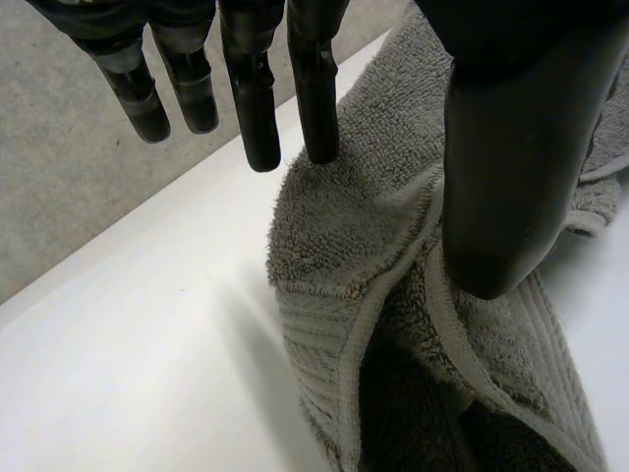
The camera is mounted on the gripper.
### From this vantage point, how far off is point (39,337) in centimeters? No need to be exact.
44 cm

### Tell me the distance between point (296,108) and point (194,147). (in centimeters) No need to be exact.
19 cm

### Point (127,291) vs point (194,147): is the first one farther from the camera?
nope

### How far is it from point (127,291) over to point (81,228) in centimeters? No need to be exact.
28 cm

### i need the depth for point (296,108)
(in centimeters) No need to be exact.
66 cm

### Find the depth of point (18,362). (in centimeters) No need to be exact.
42 cm

